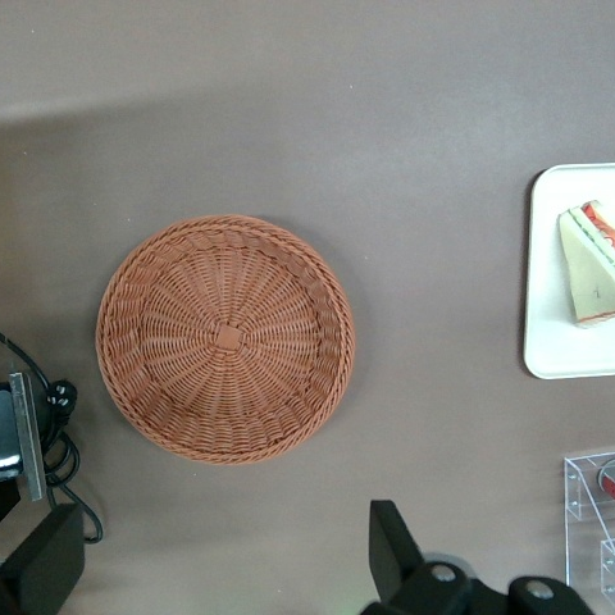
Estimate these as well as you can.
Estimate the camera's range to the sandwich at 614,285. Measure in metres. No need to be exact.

about 0.54 metres

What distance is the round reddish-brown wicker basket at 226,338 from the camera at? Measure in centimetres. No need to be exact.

about 60 centimetres

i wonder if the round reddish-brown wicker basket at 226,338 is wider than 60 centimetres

nope

